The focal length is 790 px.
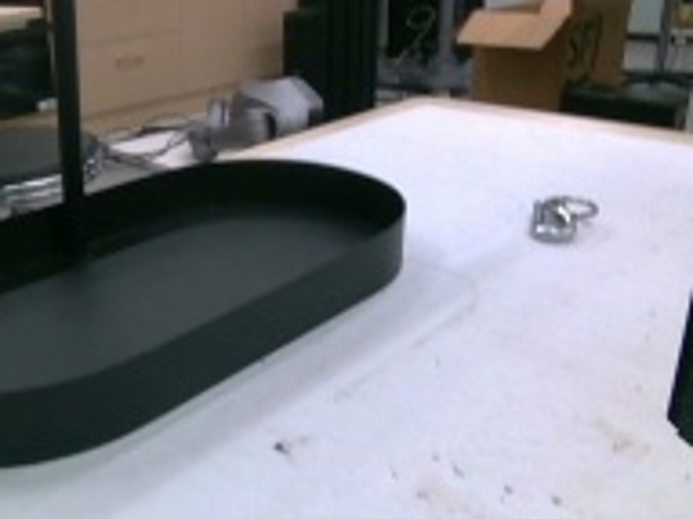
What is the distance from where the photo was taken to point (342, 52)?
7.764 ft

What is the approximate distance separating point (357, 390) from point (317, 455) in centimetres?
4.3

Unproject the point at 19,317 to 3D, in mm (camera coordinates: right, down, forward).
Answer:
(-148, 27, 339)

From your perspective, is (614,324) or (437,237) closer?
(614,324)

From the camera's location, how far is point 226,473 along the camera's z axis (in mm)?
255

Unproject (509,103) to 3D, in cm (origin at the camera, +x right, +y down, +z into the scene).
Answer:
(47.8, -47.2, 245.5)

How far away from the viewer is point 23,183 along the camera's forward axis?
1.171m

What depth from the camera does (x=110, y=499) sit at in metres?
0.239

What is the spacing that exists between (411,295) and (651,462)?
135mm

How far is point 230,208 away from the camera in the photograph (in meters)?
0.477

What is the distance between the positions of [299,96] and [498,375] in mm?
2351

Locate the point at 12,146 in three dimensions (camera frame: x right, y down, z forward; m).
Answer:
(-0.594, -0.200, 1.322)

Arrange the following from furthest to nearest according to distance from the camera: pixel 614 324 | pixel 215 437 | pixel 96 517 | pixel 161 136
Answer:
pixel 161 136 → pixel 614 324 → pixel 215 437 → pixel 96 517

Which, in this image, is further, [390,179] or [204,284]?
[390,179]

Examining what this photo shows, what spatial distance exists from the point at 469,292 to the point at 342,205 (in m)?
0.108

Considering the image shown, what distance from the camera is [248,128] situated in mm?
2562

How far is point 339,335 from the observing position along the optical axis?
13.50 inches

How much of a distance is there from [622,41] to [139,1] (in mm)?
1749

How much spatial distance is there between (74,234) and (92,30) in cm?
276.6

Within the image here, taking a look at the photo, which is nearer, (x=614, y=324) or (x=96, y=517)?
(x=96, y=517)

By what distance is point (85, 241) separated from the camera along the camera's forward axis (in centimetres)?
40.1

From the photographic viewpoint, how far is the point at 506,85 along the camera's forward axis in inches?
95.41

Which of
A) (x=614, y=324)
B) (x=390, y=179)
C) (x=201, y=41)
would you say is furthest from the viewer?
(x=201, y=41)
